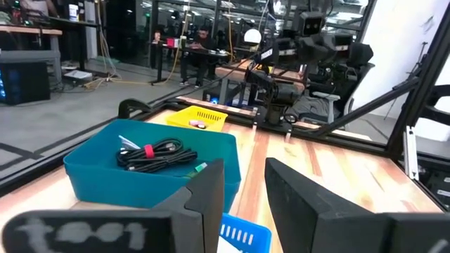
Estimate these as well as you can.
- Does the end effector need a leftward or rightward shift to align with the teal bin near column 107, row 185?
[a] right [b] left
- b
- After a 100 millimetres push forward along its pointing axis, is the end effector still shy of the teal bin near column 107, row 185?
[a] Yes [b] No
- a
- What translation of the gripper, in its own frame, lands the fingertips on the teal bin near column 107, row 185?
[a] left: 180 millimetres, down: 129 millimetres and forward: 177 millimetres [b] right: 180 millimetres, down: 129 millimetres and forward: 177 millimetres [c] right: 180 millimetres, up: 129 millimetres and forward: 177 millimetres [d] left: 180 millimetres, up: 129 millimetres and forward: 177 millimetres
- a
